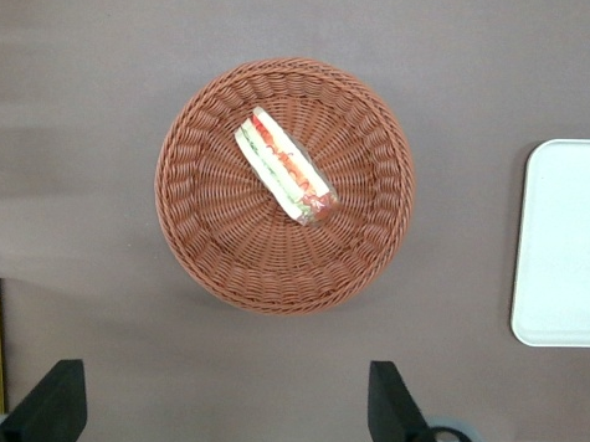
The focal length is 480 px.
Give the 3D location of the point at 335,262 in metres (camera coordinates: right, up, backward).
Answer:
(0.049, -0.051, -0.597)

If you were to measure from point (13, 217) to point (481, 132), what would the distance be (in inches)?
23.54

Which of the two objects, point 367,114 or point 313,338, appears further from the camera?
point 313,338

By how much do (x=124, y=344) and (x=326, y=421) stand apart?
0.955 feet

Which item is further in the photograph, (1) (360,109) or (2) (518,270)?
(2) (518,270)

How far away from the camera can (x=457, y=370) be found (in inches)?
25.74

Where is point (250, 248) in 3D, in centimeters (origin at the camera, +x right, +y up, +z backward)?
(-5.6, -3.5, -59.9)

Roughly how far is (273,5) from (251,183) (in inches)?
8.32

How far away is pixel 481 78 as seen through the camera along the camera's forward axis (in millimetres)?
586

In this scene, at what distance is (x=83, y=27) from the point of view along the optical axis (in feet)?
1.832

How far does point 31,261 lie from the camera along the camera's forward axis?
0.608 metres

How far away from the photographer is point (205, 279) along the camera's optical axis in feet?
1.847

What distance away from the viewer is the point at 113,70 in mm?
568

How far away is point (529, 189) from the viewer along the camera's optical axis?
60.8 centimetres

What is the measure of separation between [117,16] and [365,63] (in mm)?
302

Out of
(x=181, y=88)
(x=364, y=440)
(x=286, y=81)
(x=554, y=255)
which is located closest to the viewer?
(x=286, y=81)

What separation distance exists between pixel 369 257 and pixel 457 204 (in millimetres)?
137

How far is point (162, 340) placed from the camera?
0.633 metres

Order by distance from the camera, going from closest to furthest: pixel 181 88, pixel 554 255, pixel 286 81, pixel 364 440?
pixel 286 81, pixel 181 88, pixel 554 255, pixel 364 440

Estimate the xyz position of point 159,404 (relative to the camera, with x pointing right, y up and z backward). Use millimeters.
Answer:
(-185, -250, -649)

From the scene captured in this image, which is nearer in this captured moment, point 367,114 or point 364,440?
point 367,114

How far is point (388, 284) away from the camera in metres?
0.629

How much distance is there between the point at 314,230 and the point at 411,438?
487 millimetres
